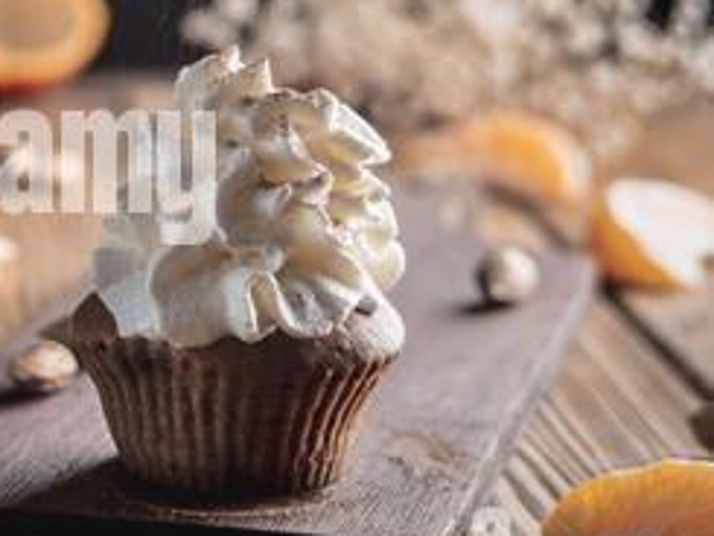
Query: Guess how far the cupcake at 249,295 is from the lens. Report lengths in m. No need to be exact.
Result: 0.68 m
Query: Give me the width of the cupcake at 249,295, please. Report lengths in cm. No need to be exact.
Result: 6 cm
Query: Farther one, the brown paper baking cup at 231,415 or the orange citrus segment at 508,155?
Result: The orange citrus segment
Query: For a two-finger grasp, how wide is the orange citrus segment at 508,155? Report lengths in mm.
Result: 22 mm
